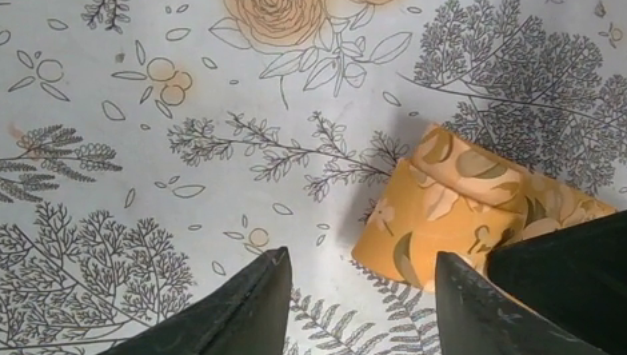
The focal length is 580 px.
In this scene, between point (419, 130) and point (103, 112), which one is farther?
point (419, 130)

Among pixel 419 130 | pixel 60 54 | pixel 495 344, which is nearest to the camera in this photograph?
pixel 495 344

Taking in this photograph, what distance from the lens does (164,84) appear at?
0.216 metres

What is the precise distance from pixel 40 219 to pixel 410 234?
132mm

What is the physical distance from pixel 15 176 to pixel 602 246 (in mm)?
200

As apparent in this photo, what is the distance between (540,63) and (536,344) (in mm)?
191

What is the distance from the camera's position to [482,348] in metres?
0.085

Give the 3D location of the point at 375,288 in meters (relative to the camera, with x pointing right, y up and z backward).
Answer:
(0.026, -0.047, -0.238)

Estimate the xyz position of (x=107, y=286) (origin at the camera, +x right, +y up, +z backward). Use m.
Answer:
(-0.075, -0.040, -0.218)

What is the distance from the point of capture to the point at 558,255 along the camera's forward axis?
0.187m

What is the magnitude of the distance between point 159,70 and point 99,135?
0.032m

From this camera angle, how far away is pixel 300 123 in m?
0.227

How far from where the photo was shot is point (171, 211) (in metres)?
0.220

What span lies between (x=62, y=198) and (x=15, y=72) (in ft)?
0.149

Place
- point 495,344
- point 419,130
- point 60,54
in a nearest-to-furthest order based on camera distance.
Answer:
point 495,344
point 60,54
point 419,130

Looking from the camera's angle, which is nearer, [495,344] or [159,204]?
[495,344]

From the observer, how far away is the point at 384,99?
0.233 m

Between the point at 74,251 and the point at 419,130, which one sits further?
the point at 419,130

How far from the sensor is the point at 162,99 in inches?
8.52

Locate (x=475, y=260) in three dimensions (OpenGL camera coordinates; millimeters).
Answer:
(60, -31, -206)

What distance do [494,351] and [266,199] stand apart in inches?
6.06

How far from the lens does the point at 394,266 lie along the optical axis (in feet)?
0.682

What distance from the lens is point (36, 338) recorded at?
21.4 cm
